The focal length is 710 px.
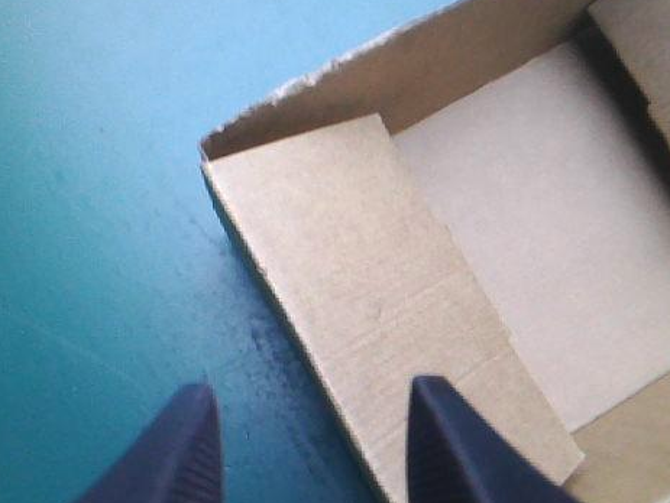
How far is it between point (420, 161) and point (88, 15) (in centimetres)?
19.7

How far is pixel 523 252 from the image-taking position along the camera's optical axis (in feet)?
1.221

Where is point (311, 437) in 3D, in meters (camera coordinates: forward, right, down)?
(0.352, -0.011, 0.091)

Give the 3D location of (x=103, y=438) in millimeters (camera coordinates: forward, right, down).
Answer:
(343, -112, 90)

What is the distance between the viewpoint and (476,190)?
14.84 inches

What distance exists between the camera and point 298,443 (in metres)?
0.351

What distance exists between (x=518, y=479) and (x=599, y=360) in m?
0.301

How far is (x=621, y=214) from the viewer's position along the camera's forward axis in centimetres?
38.1

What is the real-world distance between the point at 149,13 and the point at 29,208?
12.5cm

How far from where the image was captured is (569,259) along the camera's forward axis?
0.373m

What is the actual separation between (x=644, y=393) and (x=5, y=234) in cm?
32.6

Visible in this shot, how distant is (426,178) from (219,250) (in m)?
0.114

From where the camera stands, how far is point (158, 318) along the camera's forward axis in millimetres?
357

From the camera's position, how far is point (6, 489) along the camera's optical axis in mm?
335

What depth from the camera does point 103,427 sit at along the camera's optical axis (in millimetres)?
344

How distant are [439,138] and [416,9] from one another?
79 millimetres

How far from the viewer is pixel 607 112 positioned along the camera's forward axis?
0.392 m

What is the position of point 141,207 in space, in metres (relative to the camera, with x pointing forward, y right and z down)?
(0.367, -0.101, -0.023)
